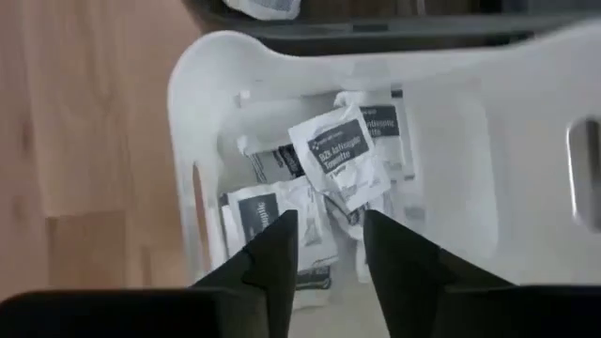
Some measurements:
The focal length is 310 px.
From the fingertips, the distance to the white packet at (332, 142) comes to 0.06 meters.
